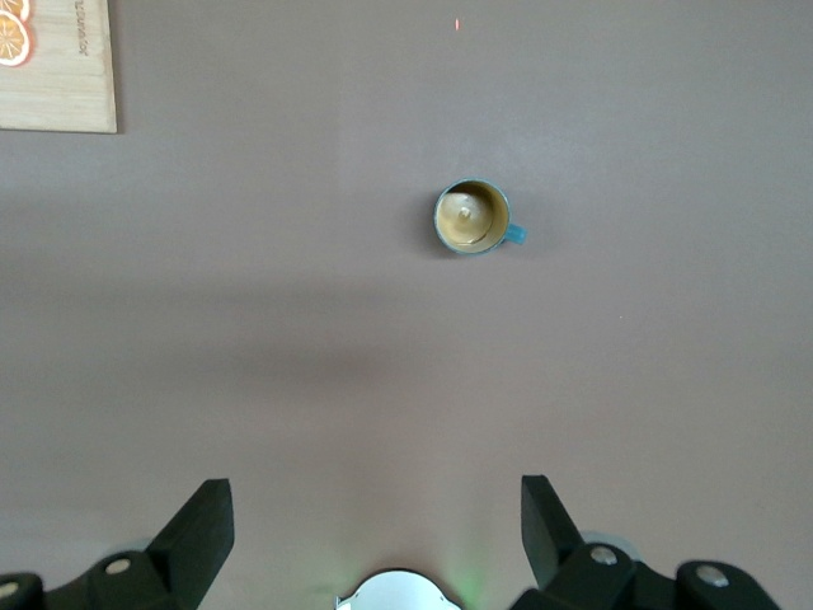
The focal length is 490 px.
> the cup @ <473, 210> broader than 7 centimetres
yes
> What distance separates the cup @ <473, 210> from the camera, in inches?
Estimated at 24.3 inches.
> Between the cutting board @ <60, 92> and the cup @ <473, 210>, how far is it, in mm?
It's about 533 millimetres.
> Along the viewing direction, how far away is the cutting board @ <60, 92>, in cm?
Maybe 60.3 centimetres.
